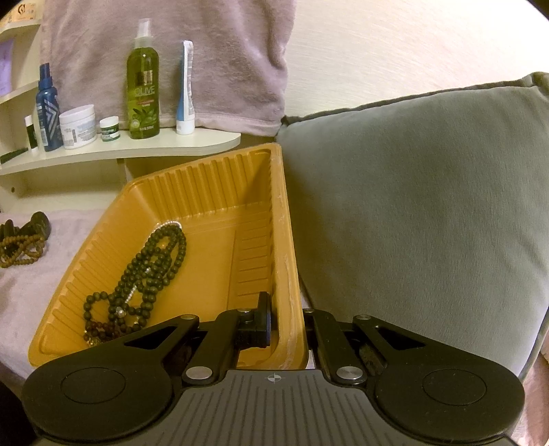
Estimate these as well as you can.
Please report how much more distance separates the camera from the shelf at (144, 148) than from the spot at pixel (426, 306). A rough figure will do.
My estimate is 14 centimetres.
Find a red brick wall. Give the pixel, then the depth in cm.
I'd need a view that shows the red brick wall, and this one doesn't.
Would you say the tray at (192, 192) sits under 20 centimetres away from the camera? True or false?
false
Can you tell how far the cushion at (412, 213) is from the camera? A rough figure will do.
Maybe 16 centimetres.
